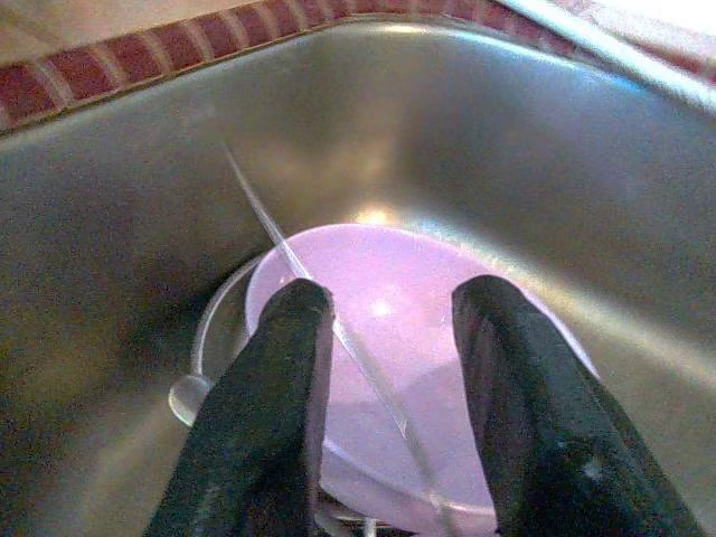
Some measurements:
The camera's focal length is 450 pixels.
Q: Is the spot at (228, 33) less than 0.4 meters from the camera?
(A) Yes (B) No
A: (A) Yes
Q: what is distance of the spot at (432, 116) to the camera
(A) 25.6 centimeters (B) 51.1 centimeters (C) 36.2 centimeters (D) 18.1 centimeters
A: (A) 25.6 centimeters
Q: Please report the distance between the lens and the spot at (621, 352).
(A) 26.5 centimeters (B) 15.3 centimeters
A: (A) 26.5 centimeters
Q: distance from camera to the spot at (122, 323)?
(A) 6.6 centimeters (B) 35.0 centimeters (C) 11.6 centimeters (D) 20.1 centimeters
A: (D) 20.1 centimeters
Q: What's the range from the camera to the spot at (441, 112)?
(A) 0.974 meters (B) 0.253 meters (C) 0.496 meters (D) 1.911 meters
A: (B) 0.253 meters
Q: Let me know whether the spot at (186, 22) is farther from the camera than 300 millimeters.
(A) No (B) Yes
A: (A) No
